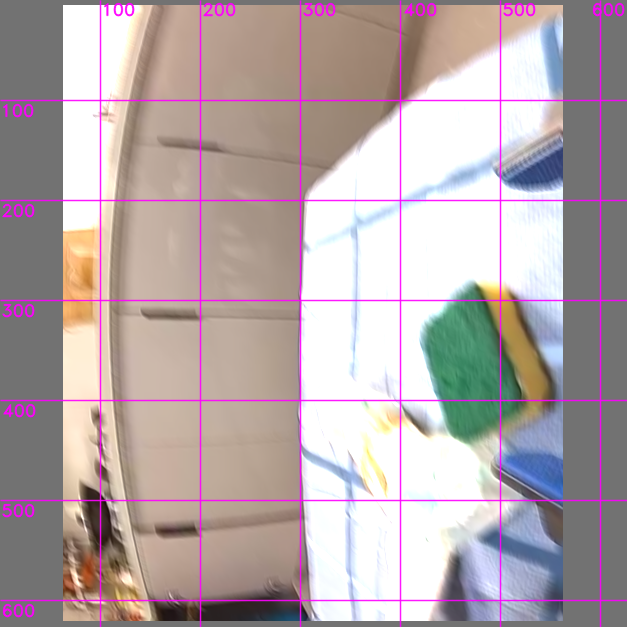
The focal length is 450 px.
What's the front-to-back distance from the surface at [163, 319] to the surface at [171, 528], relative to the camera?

About 0.264 metres.

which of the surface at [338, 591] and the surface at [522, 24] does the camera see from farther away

The surface at [522, 24].

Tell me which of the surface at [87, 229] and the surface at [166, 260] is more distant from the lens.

The surface at [87, 229].

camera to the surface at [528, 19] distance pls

About 0.743 metres.

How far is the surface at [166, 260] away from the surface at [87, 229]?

About 0.535 metres.

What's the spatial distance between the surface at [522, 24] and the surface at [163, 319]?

About 1.126 metres.

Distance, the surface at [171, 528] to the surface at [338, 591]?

About 1.248 metres.

